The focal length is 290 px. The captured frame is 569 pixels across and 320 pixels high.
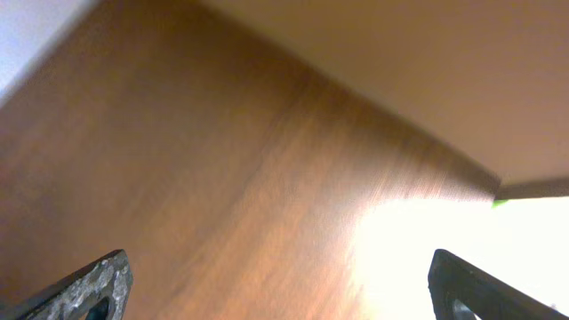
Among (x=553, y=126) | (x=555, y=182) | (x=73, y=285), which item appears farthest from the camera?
(x=555, y=182)

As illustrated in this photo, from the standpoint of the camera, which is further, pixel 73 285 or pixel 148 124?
pixel 148 124

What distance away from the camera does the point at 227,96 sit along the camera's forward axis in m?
0.501

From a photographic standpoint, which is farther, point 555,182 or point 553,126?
point 555,182

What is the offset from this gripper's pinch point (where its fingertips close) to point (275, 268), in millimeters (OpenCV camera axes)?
(-10, 135, 356)

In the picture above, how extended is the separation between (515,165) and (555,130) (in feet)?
0.384

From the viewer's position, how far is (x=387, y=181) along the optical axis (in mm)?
496

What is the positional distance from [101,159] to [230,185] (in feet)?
0.689

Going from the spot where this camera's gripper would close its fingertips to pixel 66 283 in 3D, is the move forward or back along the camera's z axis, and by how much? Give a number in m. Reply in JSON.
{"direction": "back", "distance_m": 0.025}

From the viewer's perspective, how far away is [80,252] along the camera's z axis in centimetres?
42.9

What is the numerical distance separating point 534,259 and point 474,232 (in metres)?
0.115

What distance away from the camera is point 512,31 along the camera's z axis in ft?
0.934

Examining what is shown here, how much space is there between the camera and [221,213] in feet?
1.508

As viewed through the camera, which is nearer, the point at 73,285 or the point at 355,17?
the point at 73,285

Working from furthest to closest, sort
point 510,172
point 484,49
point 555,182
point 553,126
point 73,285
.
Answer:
point 510,172 → point 555,182 → point 553,126 → point 484,49 → point 73,285

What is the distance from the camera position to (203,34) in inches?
20.52

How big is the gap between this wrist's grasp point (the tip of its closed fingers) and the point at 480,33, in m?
0.342

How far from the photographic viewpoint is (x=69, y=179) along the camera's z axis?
449 mm

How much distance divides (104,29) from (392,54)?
48.7 cm

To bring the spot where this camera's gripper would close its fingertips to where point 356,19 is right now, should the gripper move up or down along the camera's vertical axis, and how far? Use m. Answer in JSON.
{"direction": "up", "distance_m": 0.221}

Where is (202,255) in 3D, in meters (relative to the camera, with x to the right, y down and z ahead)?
(-0.123, 0.148, 0.444)

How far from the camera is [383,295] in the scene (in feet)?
1.500

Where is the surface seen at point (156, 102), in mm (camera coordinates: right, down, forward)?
(-213, -96, 487)

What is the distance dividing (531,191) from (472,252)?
5.31 inches

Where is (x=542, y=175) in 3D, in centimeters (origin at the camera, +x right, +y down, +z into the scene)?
(40.2, 2.5, 44.0)

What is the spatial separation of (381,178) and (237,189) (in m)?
0.246

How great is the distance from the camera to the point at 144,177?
18.11 inches
